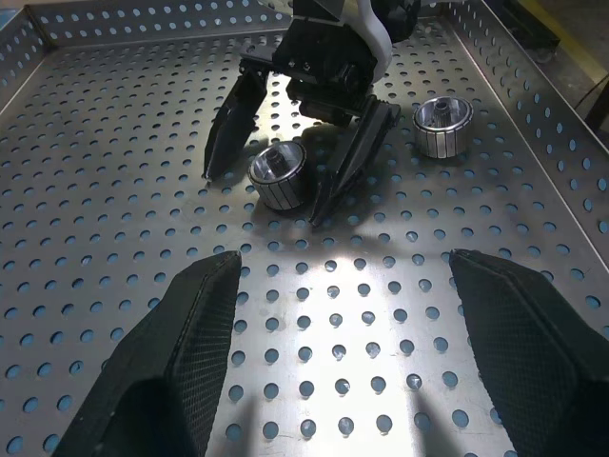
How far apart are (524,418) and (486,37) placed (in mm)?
306

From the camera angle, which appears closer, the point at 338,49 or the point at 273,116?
the point at 338,49

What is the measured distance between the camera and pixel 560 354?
0.199 ft

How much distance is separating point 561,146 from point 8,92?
446 millimetres

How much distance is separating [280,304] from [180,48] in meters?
0.308

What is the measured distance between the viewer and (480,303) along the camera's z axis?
0.086 m

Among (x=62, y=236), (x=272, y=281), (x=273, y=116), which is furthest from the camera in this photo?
(x=273, y=116)

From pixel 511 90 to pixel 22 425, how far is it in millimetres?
338

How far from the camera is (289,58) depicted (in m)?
0.214

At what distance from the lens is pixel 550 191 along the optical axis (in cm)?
21.0

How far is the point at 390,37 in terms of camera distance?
0.201 meters

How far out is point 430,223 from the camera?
0.669 feet

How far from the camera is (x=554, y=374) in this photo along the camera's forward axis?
62 millimetres

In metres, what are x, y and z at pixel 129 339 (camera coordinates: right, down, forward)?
(-0.031, 0.019, 0.066)

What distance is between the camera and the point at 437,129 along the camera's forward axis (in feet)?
0.717

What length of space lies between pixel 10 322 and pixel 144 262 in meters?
0.073

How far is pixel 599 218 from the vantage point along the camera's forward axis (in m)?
0.183

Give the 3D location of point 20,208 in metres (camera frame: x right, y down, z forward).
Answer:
(-0.194, -0.016, 0.248)

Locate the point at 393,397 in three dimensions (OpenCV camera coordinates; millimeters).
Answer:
(36, 68, 151)

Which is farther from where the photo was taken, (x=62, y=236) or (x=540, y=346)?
(x=62, y=236)

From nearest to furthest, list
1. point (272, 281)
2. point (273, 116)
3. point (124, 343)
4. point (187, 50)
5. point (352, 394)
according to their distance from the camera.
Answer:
point (124, 343), point (352, 394), point (272, 281), point (273, 116), point (187, 50)

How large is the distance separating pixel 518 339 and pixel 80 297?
20.6 cm
